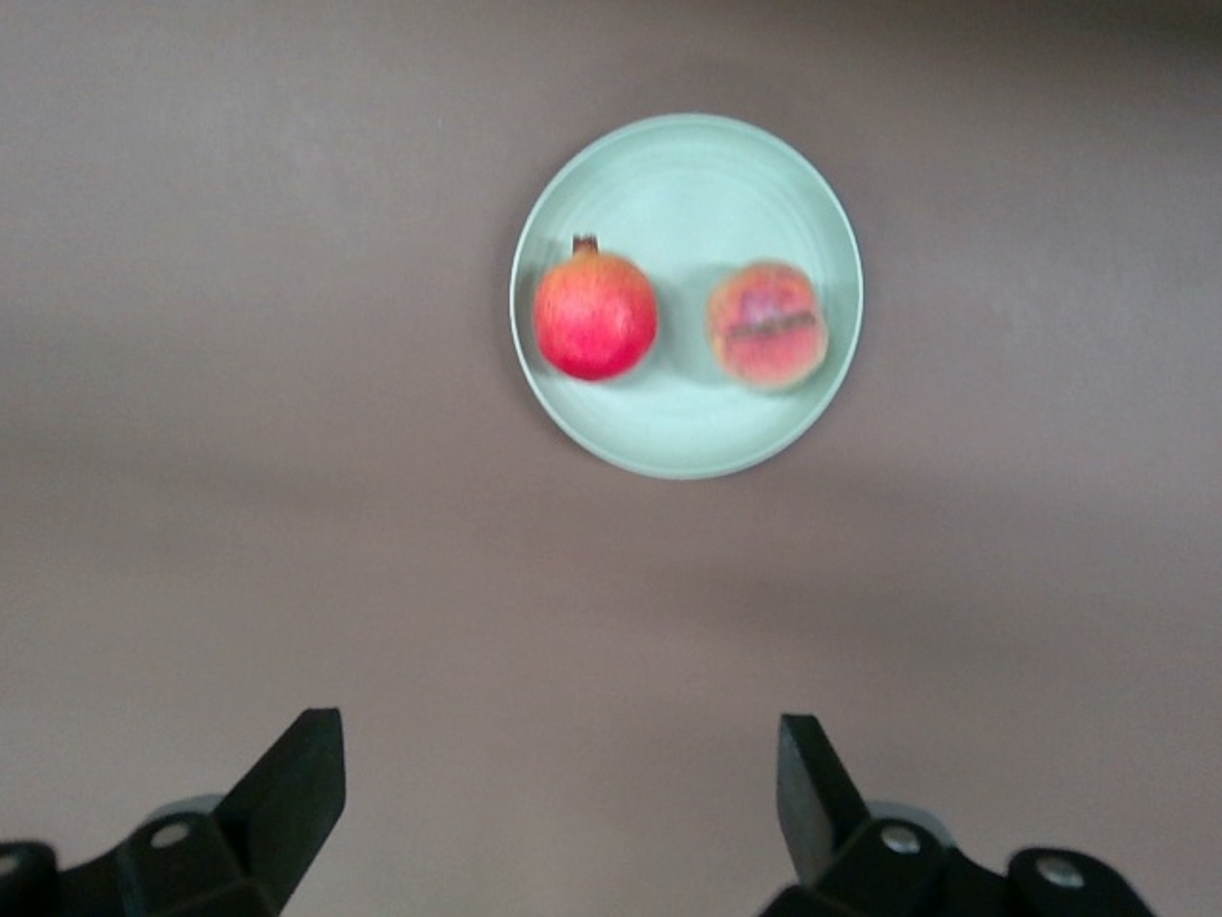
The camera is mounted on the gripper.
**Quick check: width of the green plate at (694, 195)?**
About 22.8 cm.

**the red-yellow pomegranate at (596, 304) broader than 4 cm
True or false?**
True.

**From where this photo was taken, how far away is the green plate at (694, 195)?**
About 47.7 cm.

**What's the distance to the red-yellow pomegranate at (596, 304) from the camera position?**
About 41.9 cm.

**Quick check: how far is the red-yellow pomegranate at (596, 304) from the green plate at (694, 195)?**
About 11.8 cm.

